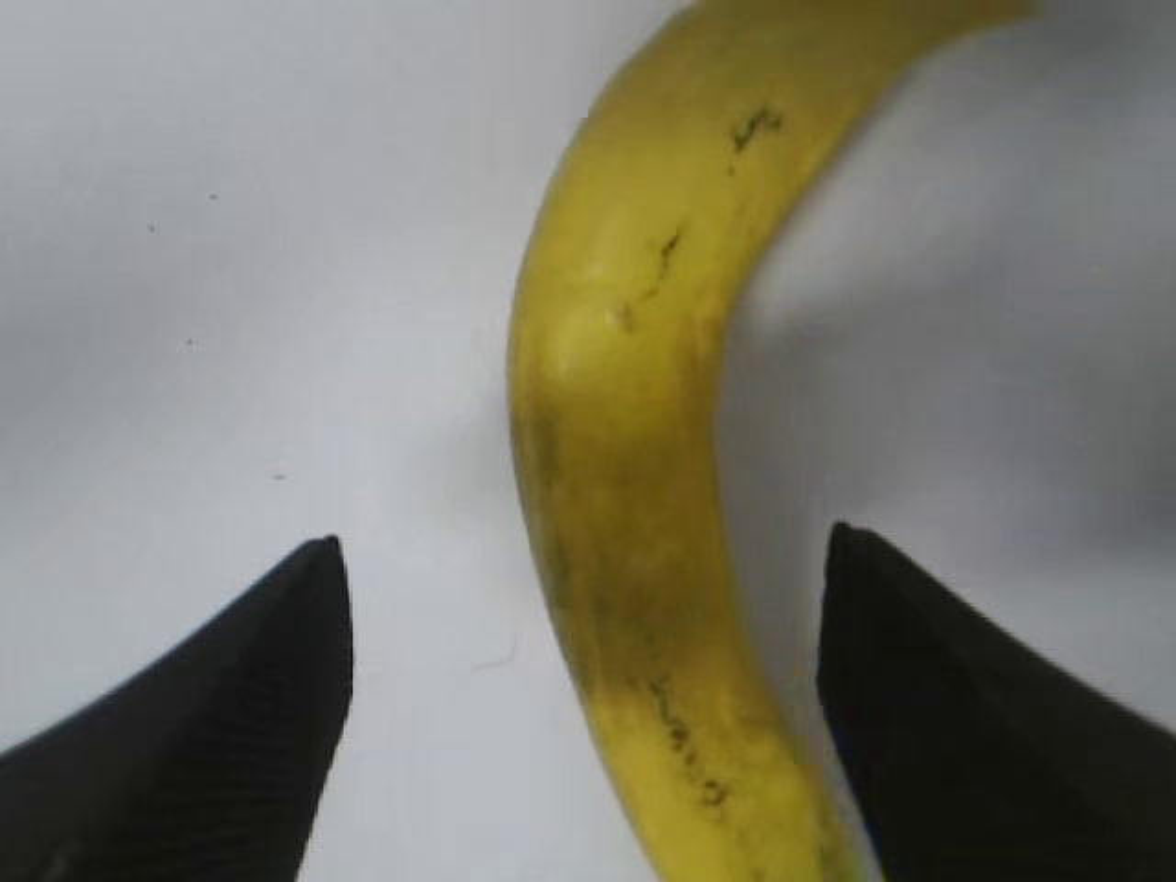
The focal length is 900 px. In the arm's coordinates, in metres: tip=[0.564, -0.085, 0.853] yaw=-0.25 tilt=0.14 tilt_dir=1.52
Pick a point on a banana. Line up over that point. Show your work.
Banana: pixel (623, 423)
Spot straight below the gripper: (584, 548)
Offset right in the picture ~ 0.006 m
Offset up in the picture ~ 0.019 m
Picture right, in the arm's axes = (cos(yaw), sin(yaw)) = (cos(-0.25), sin(-0.25)) = (0.969, -0.247)
Picture up, in the arm's axes = (-sin(yaw), cos(yaw)) = (0.247, 0.969)
Move = offset right * picture right + offset up * picture up = 0.006 * (0.969, -0.247) + 0.019 * (0.247, 0.969) = (0.011, 0.017) m
Target = tip + move = (0.564, -0.085) + (0.011, 0.017) = (0.575, -0.068) m
Length of the move = sqrt(0.011**2 + 0.017**2) = 0.02025 m
Lined up before moving (within 0.02 m)? 0.02025 >= 0.02, so no
